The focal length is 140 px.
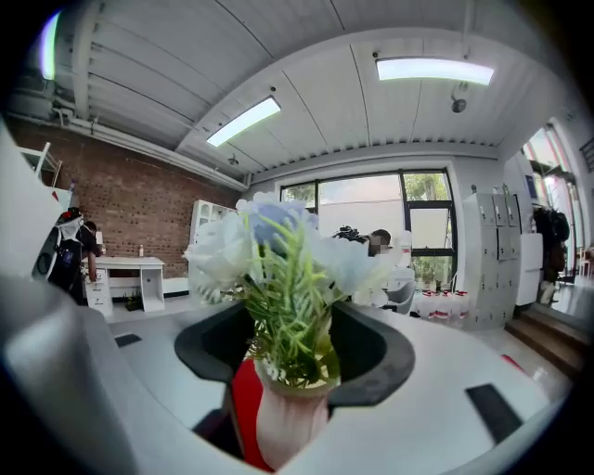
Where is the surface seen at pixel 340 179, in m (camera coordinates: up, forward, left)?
(1.146, 2.782, -0.967)

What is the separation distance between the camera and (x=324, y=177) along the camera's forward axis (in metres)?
2.89

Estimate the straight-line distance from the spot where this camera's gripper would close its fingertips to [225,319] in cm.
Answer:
5.2

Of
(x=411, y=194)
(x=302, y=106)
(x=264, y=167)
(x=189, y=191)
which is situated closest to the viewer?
(x=302, y=106)

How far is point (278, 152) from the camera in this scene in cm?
252.2

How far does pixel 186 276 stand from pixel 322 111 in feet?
12.20

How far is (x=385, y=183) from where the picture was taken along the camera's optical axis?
2.35m

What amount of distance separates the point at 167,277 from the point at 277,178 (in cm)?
314.3

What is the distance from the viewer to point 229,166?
2.99 metres

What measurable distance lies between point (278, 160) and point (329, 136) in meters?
1.22

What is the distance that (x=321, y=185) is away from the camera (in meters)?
2.99

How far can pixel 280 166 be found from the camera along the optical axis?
10.010 feet

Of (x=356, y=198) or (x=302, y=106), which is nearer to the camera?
(x=302, y=106)

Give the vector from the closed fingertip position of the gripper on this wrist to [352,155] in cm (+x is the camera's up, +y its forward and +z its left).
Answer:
(148.7, 216.4, -106.5)

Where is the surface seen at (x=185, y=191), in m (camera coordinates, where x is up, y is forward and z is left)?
(0.860, 2.381, 2.224)

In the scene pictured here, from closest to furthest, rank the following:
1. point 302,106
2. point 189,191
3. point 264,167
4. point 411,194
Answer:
point 302,106, point 411,194, point 189,191, point 264,167

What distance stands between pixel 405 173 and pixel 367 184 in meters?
0.77

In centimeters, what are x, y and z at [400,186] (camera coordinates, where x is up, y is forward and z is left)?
(85.6, 214.2, -193.8)

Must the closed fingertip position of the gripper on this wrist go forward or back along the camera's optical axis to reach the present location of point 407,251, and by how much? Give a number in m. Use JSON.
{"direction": "forward", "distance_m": 1.480}

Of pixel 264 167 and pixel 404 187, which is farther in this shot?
pixel 264 167

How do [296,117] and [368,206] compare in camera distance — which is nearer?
[296,117]

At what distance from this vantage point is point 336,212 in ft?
9.17

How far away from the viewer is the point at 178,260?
2.28 m

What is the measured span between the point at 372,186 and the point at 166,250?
163.10 inches

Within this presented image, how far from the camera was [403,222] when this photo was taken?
212.3 centimetres

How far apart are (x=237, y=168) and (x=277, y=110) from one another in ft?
7.28

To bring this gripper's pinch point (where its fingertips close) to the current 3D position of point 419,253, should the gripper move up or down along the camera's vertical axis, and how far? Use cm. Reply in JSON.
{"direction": "down", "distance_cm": 30.0}
